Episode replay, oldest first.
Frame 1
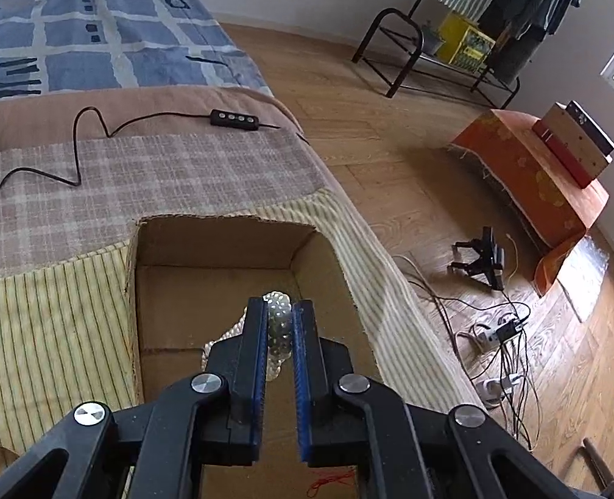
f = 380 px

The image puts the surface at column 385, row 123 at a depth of 1465 mm.
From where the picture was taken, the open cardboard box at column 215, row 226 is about 297 mm away.
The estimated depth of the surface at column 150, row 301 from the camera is 286 mm.
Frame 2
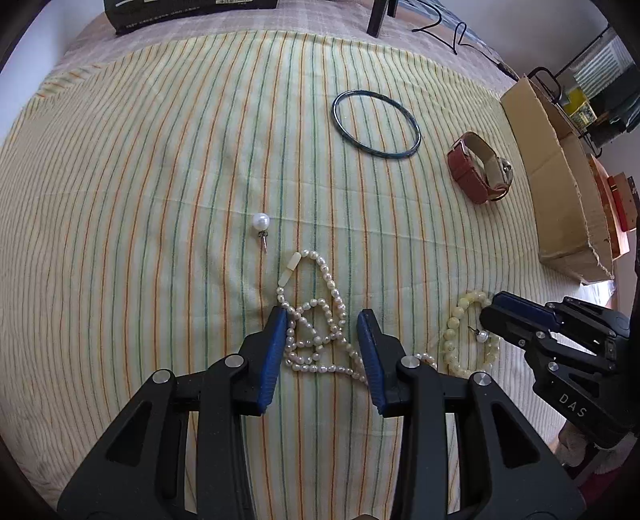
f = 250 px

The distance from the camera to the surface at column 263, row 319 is 110 mm.
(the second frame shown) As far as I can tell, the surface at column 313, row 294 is 118 mm from the camera.
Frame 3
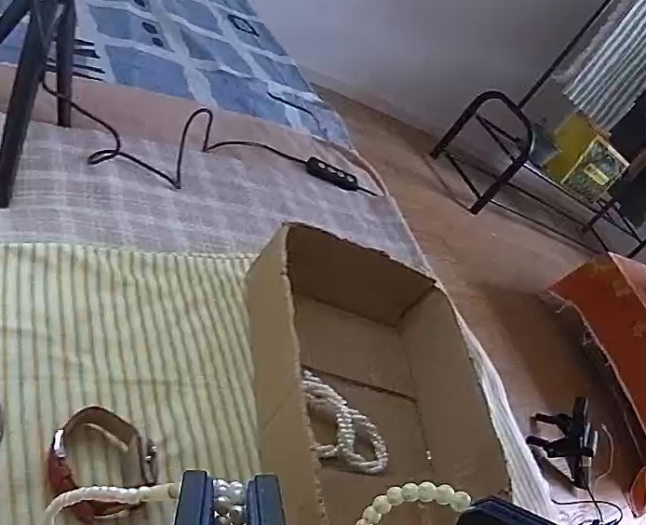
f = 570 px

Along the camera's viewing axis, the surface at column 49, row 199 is 399 mm out.
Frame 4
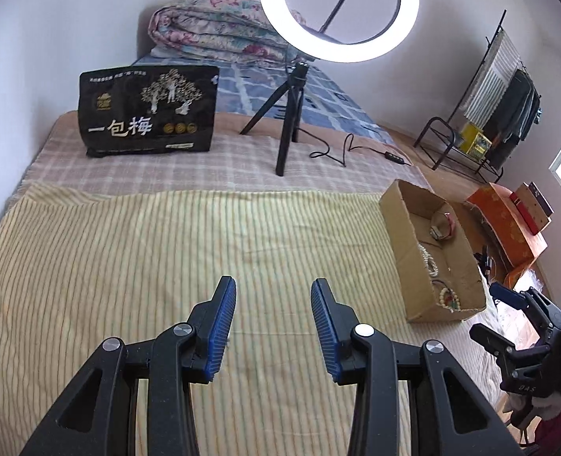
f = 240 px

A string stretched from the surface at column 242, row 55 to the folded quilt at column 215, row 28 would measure 184 mm.
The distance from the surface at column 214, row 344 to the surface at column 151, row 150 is 375 mm.
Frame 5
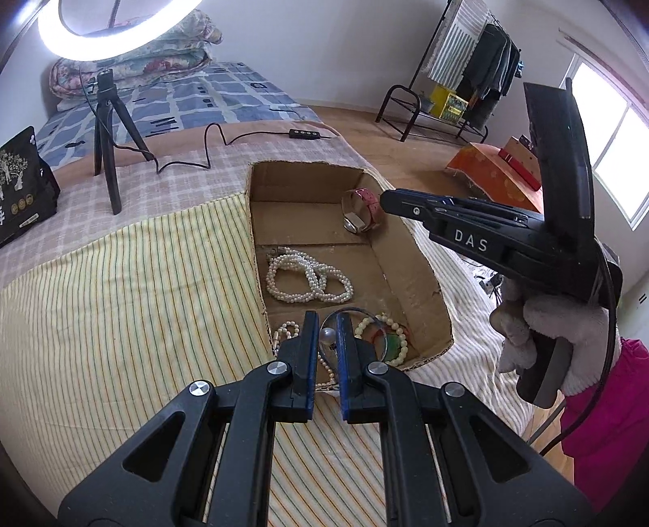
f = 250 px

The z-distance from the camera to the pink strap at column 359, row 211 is 321 mm.
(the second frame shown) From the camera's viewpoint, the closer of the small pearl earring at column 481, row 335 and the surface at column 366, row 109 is the small pearl earring at column 481, row 335.
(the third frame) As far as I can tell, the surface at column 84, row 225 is 394 mm from the camera.
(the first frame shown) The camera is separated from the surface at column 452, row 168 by 1504 mm.
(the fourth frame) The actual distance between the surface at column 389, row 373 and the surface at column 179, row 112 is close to 402 mm.
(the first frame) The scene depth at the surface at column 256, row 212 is 404 mm.
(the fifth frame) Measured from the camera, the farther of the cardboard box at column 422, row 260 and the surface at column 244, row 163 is the surface at column 244, row 163.
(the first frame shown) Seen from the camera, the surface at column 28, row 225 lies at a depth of 272 mm.
